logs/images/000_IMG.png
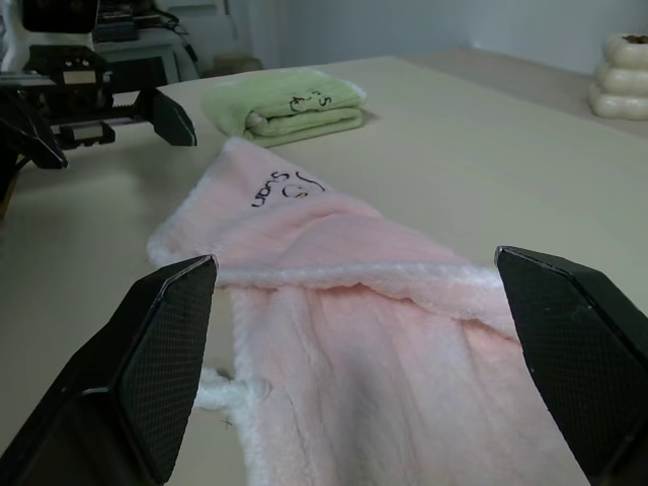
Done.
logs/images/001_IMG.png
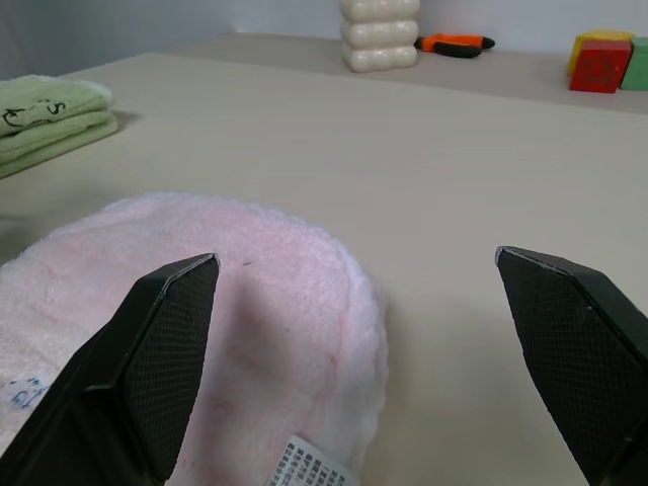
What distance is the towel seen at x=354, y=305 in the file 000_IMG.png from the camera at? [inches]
8.6 inches.
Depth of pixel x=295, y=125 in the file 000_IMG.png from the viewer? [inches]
16.5 inches.
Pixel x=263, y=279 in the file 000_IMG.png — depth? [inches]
8.8 inches.
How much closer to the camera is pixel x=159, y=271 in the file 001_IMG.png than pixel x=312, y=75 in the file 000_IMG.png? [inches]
16.1 inches.
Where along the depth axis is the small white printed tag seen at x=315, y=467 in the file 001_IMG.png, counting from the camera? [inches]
3.7 inches.
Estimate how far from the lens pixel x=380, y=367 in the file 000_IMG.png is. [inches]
7.3 inches.
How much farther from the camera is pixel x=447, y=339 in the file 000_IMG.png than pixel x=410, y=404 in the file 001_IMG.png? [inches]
2.5 inches.
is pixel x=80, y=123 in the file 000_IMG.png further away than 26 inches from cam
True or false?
False.
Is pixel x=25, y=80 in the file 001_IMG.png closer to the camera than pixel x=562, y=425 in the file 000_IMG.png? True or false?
False.
